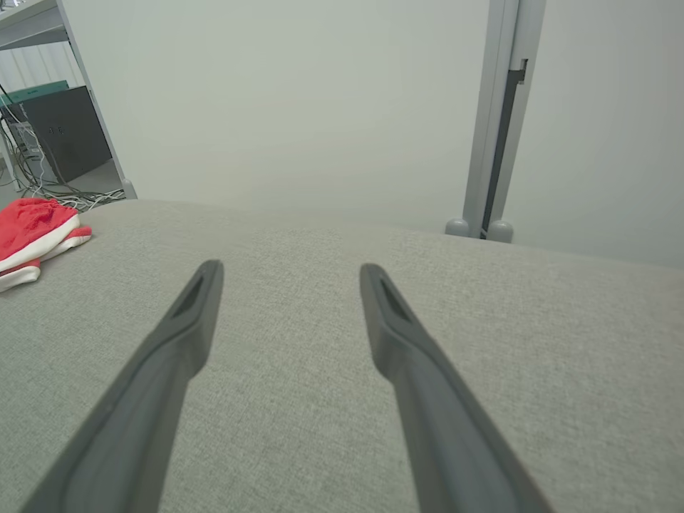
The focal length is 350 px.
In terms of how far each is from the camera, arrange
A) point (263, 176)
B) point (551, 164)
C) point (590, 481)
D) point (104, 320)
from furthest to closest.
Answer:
point (263, 176)
point (551, 164)
point (104, 320)
point (590, 481)

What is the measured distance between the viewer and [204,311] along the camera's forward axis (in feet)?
0.267

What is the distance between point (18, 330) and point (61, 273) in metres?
0.092

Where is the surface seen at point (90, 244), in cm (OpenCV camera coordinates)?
(-32.1, -1.6, 40.0)

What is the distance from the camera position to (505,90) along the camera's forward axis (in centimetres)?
53.5

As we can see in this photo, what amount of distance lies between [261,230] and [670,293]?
37.6cm

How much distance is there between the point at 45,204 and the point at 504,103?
688 millimetres

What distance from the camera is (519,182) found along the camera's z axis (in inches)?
23.42

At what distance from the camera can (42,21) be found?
97.6cm

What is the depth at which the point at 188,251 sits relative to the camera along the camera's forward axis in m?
0.366

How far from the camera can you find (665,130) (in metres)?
0.490

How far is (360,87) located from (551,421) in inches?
21.78

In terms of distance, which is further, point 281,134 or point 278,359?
point 281,134

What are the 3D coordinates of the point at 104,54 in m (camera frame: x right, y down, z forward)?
(-0.589, -0.506, 0.770)

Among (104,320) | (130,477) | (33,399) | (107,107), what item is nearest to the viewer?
(130,477)

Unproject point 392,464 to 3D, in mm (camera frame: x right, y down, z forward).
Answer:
(25, 105, 178)

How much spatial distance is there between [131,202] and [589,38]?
70.8 cm

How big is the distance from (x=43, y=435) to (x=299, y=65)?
632mm

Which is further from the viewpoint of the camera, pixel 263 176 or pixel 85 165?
pixel 85 165

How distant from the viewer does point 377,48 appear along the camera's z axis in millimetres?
554

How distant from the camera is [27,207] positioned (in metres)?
0.414

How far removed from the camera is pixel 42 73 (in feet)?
7.548

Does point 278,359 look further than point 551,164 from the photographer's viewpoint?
No
